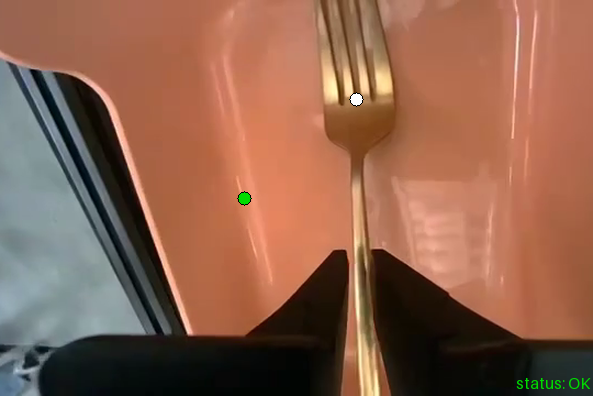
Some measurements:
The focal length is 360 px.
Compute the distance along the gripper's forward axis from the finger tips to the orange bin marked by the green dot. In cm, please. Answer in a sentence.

Along the tool axis, the orange bin marked by the green dot sits beyond the tool tip by 6.5 cm.

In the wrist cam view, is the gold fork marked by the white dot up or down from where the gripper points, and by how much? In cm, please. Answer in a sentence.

In the tool frame, the up-or-down offset from the tool line to the gold fork marked by the white dot is 4.6 cm up.

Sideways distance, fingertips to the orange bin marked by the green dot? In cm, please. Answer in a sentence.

The left/right displacement of the orange bin marked by the green dot relative to the tool tip is 4.9 cm to the left.

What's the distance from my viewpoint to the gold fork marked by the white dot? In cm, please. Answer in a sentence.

From where the picture was taken, the gold fork marked by the white dot is about 13.2 cm away.

